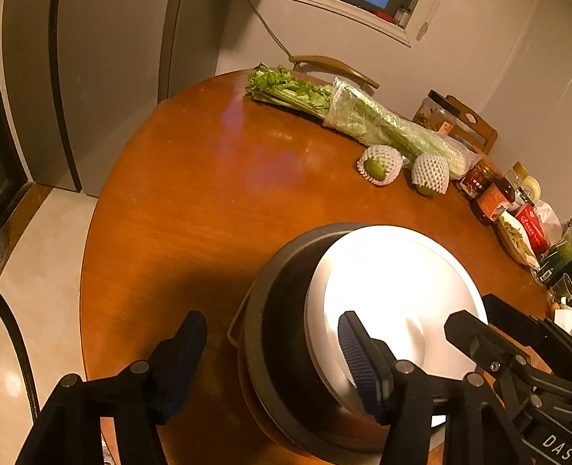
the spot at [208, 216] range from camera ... 0.216 m.
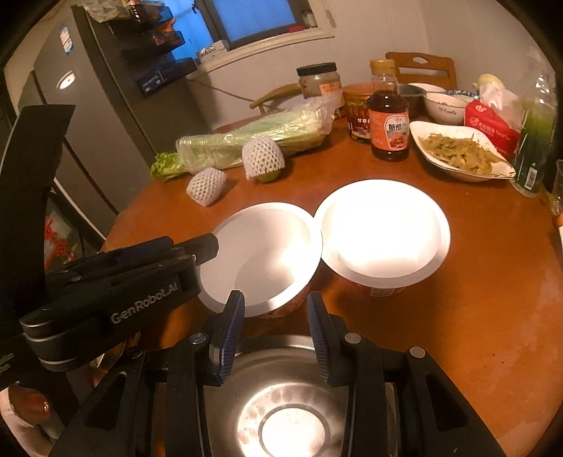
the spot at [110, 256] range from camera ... 0.126 m.
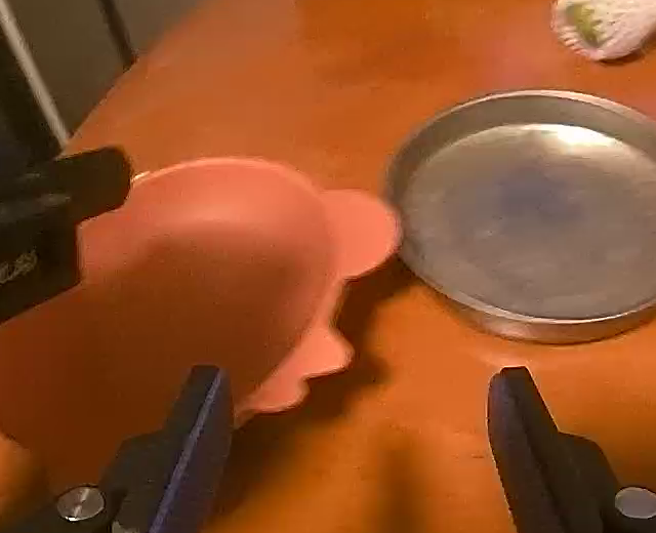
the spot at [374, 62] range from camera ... 0.370 m.
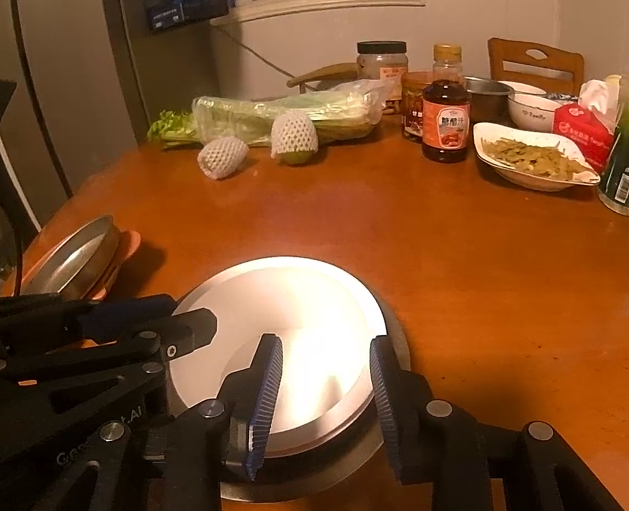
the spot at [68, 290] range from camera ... 0.205 m.
